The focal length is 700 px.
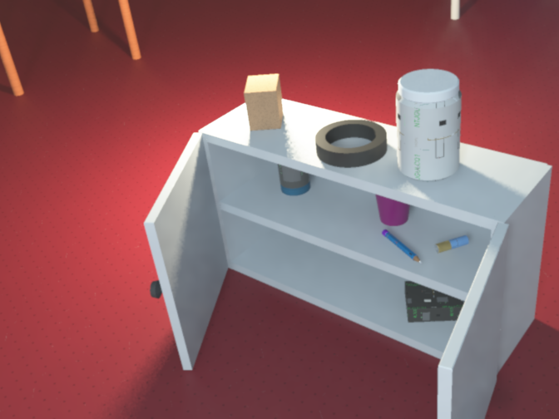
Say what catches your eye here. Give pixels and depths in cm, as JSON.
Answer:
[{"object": "jar", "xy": [428, 125], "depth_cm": 89.1}, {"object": "box", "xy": [430, 304], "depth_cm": 108.8}, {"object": "pencil", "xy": [401, 245], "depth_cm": 103.7}]

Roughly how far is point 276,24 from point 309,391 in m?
1.66

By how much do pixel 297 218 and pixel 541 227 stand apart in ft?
1.25

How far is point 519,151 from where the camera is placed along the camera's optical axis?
5.018 feet

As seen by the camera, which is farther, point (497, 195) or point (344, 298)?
point (344, 298)

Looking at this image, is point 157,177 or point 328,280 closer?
point 328,280

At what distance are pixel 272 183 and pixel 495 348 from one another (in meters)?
0.50

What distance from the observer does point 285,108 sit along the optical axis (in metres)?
1.19

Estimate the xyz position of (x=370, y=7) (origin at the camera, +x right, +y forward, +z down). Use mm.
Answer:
(323, 2467, -719)

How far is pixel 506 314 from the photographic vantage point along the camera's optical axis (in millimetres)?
964

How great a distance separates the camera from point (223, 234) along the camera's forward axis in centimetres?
125.9

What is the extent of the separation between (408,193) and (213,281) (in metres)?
0.42

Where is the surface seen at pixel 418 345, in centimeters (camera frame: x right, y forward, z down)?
(21.3, 106.9, 21.0)

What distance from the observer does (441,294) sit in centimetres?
110.4

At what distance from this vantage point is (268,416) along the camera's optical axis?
3.288 feet

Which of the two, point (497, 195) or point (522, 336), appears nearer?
point (497, 195)

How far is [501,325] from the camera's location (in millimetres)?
960

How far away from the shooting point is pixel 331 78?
197.8cm
